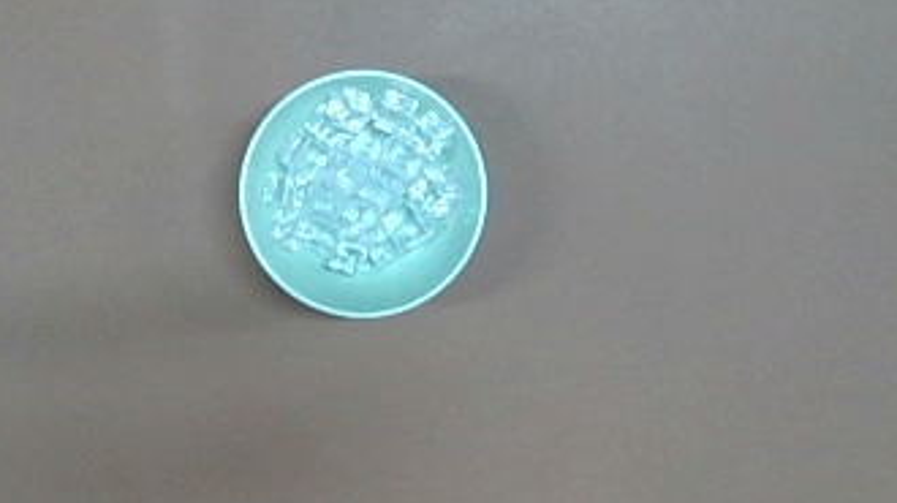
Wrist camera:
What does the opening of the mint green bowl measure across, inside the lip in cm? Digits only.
12.6
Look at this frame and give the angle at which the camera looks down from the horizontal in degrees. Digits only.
81
